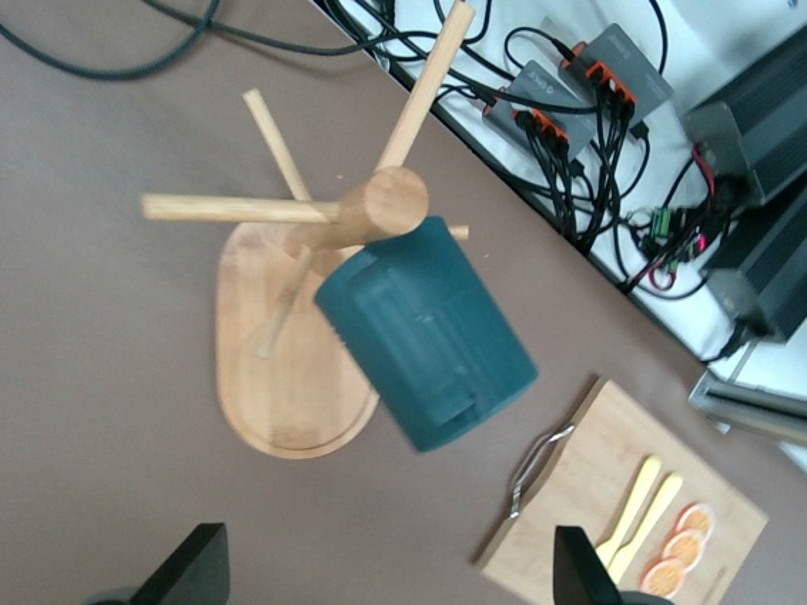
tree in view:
True.
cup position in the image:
(424, 334)
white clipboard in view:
False.
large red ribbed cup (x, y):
Can't see any large red ribbed cup.
